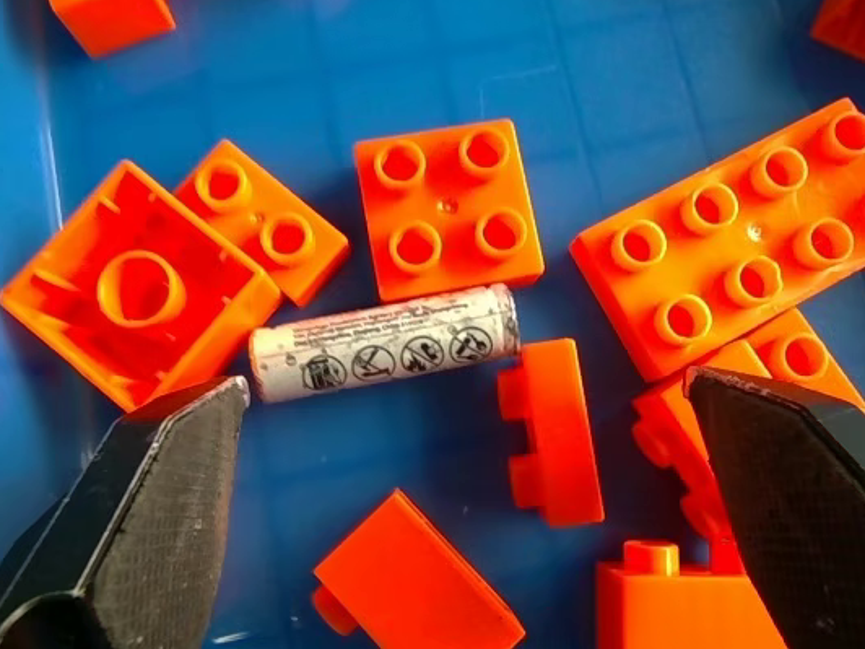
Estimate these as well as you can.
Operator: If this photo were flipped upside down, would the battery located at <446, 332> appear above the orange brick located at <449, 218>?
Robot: yes
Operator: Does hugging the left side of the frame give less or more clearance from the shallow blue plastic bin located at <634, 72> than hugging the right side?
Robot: more
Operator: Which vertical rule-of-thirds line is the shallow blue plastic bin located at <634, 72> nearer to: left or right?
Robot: right
